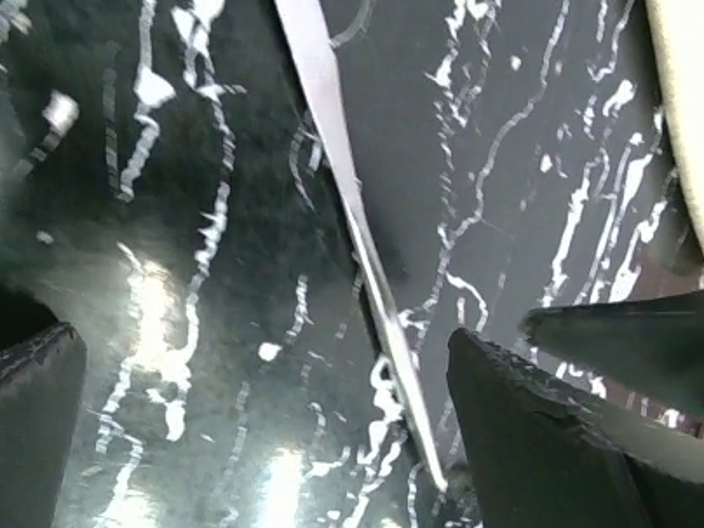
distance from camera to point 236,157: 164 millimeters
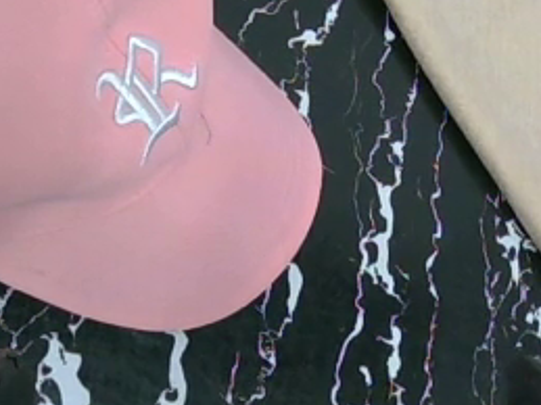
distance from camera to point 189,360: 390 millimeters
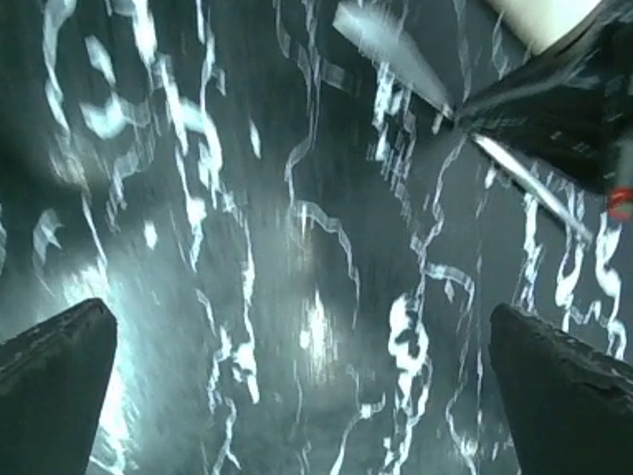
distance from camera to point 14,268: 231 millimeters
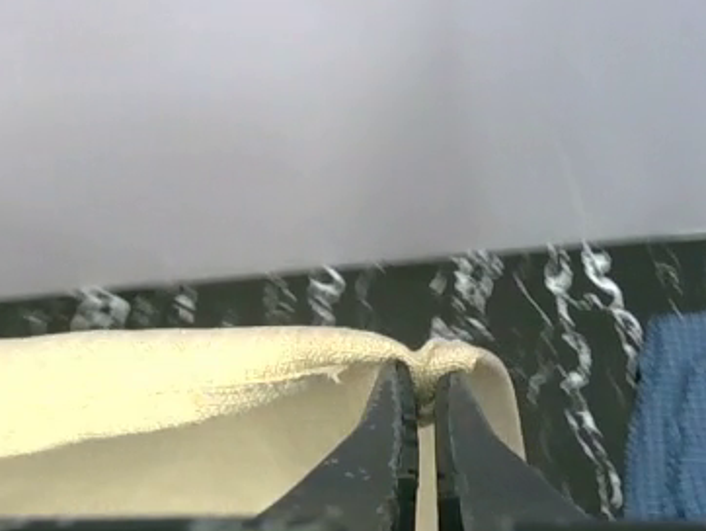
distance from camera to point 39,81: 552 millimeters
